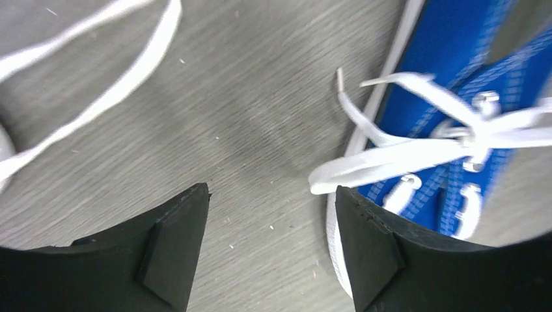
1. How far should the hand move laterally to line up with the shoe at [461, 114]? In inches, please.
3.6in to the right
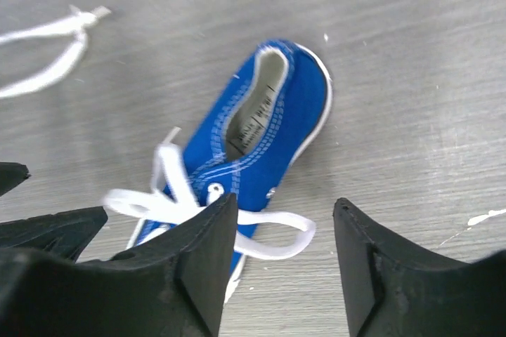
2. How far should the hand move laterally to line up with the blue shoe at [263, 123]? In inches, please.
0.5in to the left
